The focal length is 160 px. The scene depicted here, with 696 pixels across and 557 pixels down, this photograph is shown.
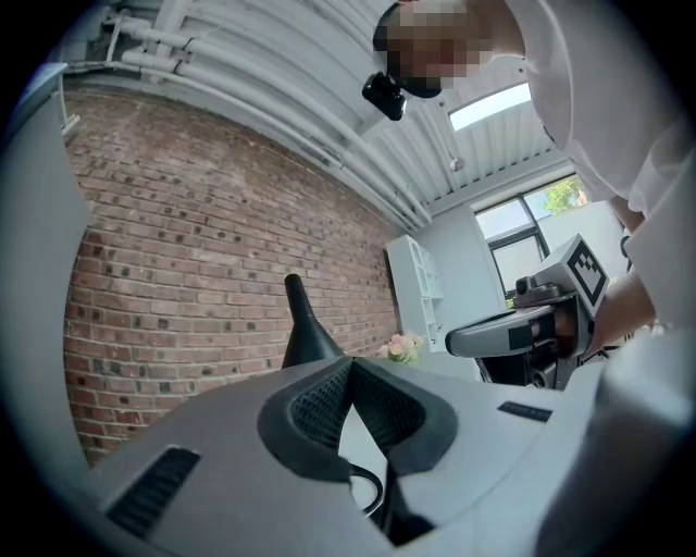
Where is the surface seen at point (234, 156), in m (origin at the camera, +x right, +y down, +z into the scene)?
(-0.723, -0.752, 0.757)

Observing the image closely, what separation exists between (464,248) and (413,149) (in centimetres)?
157.5

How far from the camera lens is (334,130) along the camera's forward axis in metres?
1.302

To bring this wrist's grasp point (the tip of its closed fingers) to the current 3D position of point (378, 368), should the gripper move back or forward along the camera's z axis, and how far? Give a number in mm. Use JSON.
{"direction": "back", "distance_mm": 24}

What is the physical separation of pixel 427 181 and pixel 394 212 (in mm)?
724

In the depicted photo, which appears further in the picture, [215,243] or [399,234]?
[399,234]

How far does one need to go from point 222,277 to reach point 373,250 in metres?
1.333

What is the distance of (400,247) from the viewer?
1.641 m

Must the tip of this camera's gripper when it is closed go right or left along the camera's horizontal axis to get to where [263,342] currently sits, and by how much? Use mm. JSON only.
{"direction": "left", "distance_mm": 404}

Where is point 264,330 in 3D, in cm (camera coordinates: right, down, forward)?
(-39.7, 24.4, 68.9)

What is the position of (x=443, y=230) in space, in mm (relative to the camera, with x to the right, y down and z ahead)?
(1504, -773, 2442)

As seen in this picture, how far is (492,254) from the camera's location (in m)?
2.120

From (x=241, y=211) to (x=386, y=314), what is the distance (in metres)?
1.359

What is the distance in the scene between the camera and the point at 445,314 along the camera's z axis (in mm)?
2200

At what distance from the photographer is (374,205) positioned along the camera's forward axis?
205.3cm

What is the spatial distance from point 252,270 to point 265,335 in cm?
31.5

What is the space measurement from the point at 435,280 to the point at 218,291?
2220mm

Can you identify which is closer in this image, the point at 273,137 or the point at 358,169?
the point at 273,137

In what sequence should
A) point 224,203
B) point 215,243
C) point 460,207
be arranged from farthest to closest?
point 460,207, point 224,203, point 215,243

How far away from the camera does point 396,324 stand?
1578 mm

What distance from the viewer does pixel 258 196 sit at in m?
0.840

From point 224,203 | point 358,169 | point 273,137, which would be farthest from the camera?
point 358,169

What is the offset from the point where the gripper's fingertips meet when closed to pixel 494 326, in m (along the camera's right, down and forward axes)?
(0.115, -0.010, 0.003)

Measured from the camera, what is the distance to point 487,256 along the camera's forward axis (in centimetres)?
197.5

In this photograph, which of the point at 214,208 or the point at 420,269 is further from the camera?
the point at 420,269

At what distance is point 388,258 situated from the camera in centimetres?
186.6

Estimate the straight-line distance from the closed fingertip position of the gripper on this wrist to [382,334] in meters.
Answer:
1.345
